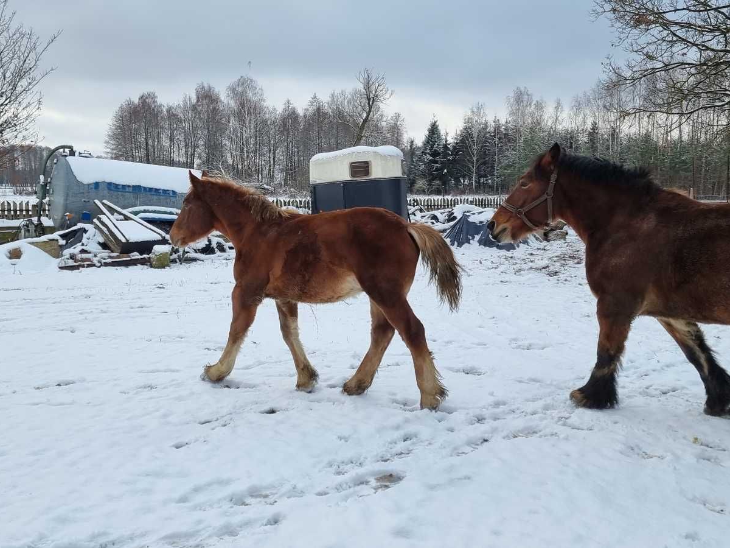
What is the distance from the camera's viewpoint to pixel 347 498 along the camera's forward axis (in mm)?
2893

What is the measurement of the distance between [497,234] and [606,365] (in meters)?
1.47

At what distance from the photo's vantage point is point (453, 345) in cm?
647

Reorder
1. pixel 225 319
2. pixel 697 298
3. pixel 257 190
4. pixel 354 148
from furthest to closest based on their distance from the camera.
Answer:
pixel 354 148 > pixel 225 319 > pixel 257 190 > pixel 697 298

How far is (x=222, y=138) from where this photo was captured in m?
58.9

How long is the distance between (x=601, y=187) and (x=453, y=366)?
2.26 metres

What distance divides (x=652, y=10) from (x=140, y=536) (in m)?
15.7

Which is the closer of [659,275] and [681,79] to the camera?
[659,275]

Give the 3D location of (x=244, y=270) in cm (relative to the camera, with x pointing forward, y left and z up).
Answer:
(483, 110, 3)

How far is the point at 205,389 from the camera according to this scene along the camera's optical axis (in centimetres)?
478

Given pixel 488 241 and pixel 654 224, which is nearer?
pixel 654 224

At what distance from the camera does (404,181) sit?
19.0 metres

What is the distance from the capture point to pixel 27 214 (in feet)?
74.1

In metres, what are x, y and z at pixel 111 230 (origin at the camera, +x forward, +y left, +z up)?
(15.63, 7.51, 1.28)

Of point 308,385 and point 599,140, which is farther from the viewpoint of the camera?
point 599,140

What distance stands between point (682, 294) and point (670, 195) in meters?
0.90

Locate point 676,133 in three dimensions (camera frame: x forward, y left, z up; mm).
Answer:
(55518, -31728, 14368)

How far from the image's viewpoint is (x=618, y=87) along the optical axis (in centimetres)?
1554

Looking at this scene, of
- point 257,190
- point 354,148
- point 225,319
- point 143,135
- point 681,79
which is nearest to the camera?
point 257,190

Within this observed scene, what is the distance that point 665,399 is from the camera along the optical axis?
178 inches

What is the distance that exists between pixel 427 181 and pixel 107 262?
50647 millimetres

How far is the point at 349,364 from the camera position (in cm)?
570

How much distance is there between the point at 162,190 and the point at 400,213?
9630 mm
